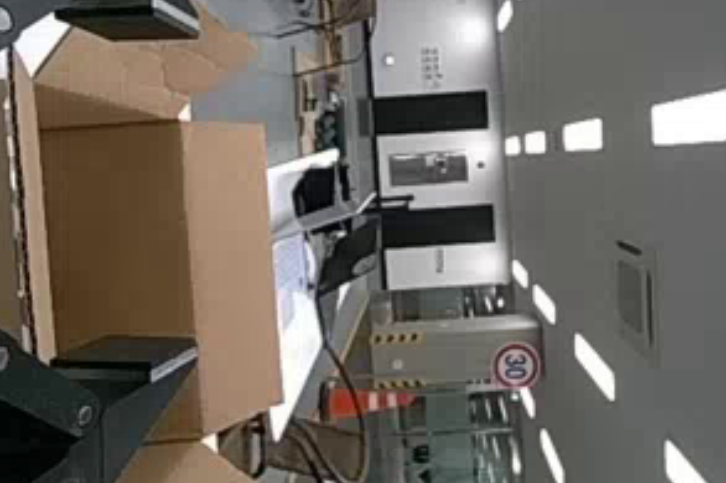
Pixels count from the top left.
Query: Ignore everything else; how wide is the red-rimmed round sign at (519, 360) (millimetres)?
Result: 466 mm
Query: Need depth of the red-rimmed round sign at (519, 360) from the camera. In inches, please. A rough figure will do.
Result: I'd estimate 207 in.
